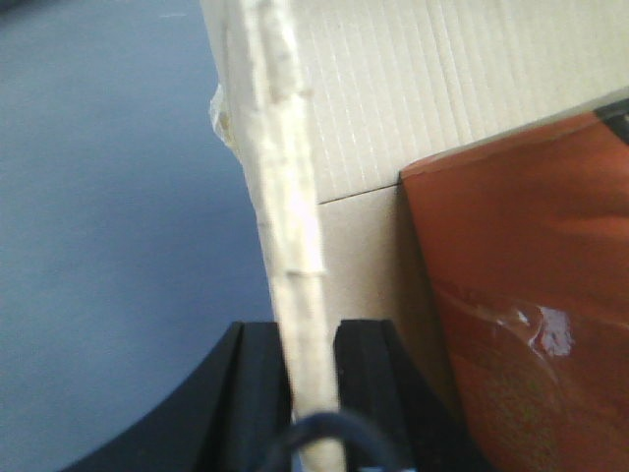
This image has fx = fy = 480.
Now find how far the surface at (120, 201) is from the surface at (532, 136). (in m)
Roughly 0.514 meters.

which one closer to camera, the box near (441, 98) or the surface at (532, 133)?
The nearer one is the surface at (532, 133).

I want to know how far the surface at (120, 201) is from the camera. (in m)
Its depth is about 0.581 meters.

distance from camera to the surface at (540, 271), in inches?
Approximately 6.9 inches.

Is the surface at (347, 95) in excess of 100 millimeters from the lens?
yes

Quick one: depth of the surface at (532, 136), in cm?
15.8 centimeters, roughly.

